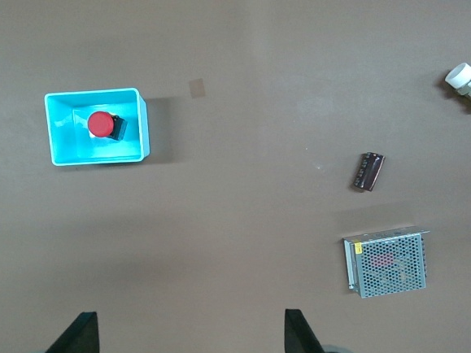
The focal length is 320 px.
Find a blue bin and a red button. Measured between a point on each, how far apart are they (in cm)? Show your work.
Blue bin: pixel (74, 146), depth ≈ 54.3 cm
Red button: pixel (101, 124), depth ≈ 46.7 cm
Gap in the image plane ≈ 7.7 cm
Depth gap = 54.3 - 46.7 = 7.6 cm
Distance = √(gap in the image plane² + depth gap²) = √(7.7² + 7.6²) = 10.8 cm
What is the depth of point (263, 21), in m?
0.51
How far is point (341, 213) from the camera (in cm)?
55.1
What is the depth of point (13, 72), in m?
0.54
